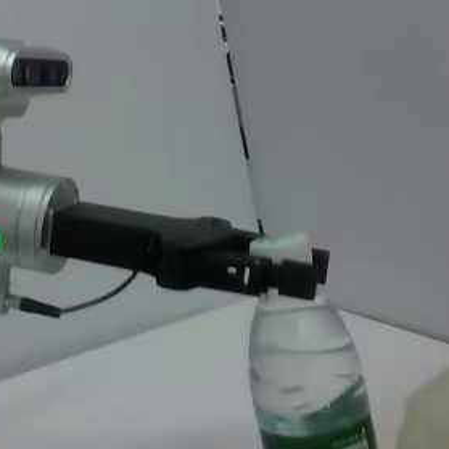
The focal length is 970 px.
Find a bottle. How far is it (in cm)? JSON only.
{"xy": [309, 390], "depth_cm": 49.3}
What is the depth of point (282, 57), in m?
0.928
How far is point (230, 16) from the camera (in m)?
0.995
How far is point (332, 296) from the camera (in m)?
0.950
